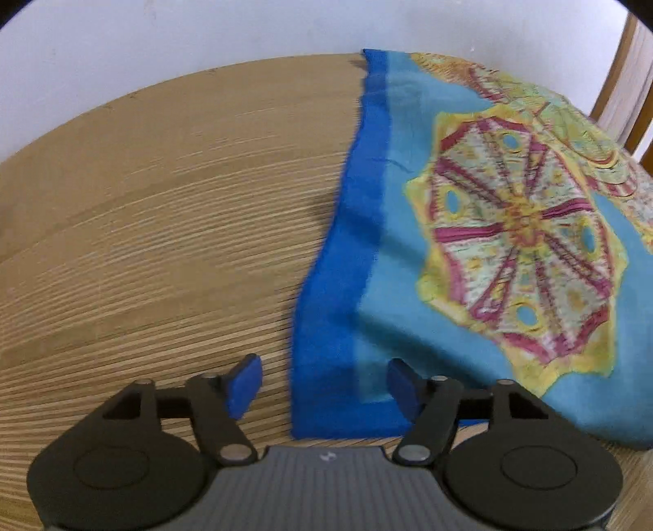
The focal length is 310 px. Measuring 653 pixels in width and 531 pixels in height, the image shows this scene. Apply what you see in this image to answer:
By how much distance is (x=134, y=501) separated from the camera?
0.128 feet

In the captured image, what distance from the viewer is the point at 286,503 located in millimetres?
46

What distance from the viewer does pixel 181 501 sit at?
0.042 meters

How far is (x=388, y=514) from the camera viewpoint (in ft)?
0.140
